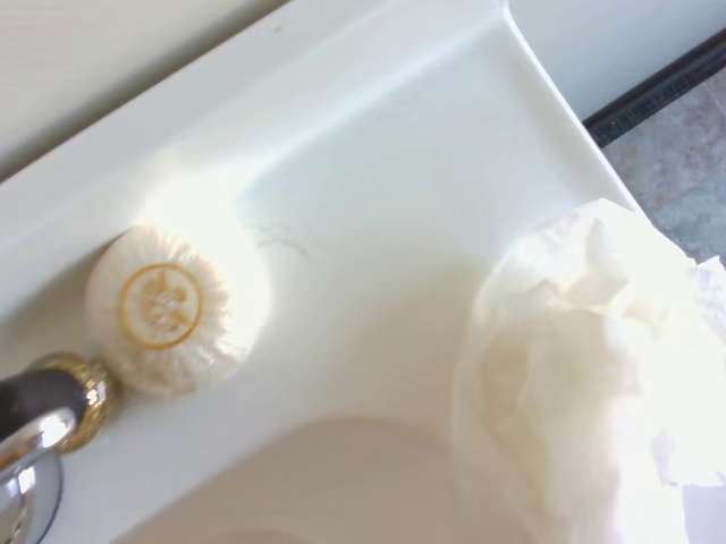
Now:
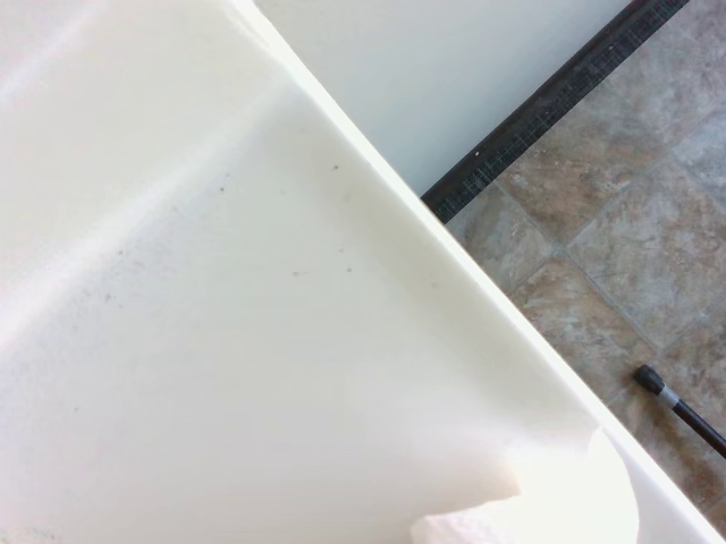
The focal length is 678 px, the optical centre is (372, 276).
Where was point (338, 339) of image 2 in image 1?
[498, 161]
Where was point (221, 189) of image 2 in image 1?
[444, 72]
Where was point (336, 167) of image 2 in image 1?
[509, 68]
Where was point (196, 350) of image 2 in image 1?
[418, 157]
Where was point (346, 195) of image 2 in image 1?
[513, 84]
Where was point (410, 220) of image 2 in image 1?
[546, 101]
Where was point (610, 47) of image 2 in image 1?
[610, 119]
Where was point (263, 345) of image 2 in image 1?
[456, 159]
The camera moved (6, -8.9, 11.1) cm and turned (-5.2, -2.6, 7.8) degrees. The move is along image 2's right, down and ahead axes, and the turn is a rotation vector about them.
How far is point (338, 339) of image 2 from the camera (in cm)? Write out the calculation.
Match in image 1: (498, 161)
Lens distortion: small
With the camera's turn undone = (498, 161) rotated by (5.2, 2.6, -7.8) degrees = (511, 77)
Parallax in y = 77 - 339 = -262 px
Pixels from centre = 77 - 276 = -199 px
Depth = (focal length × move down - pixels from centre × move ahead) / parallax = (678 × (-8.9) - (-199) × 11.1) / (-262) = (-6034.2 - (-2208.9)) / (-262) = -3825.3 / (-262) = 14.6 cm
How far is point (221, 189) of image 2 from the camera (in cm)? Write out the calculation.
Match in image 1: (444, 72)
Lens distortion: small
With the camera's turn undone = (444, 72) rotated by (5.2, 2.6, -7.8) degrees = (444, -9)
Parallax in x = 444 - 221 = 223 px
Pixels from centre = 444 - 372 = 72 px
Depth = (focal length × move right - pixels from centre × move ahead) / parallax = (678 × 6 - 72 × 11.1) / 223 = (4068 - 799.2) / 223 = 3268.8 / 223 = 14.7 cm
